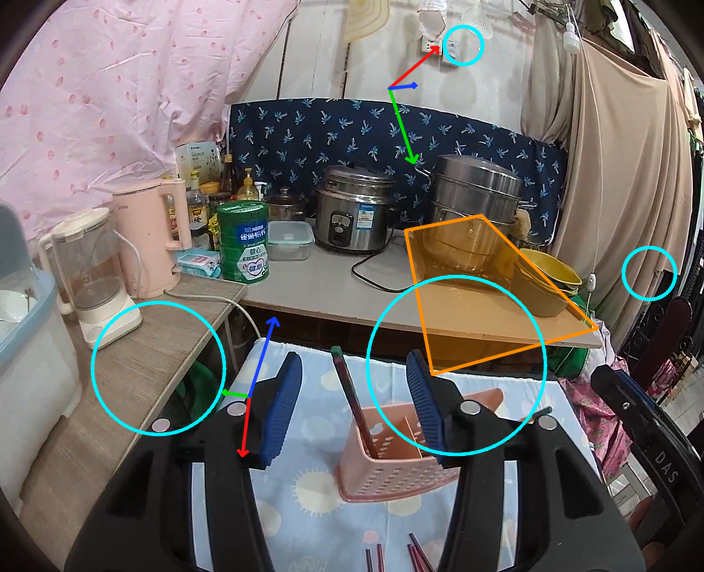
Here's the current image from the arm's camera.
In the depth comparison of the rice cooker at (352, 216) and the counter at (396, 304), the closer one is the counter.
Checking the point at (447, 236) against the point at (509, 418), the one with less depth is the point at (509, 418).
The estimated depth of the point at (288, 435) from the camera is 33 cm.
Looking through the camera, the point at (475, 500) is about 4 cm away.
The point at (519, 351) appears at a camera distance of 74 cm.
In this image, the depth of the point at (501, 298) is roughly 75 cm.
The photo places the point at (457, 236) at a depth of 71 cm.
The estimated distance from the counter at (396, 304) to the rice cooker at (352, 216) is 30 cm.
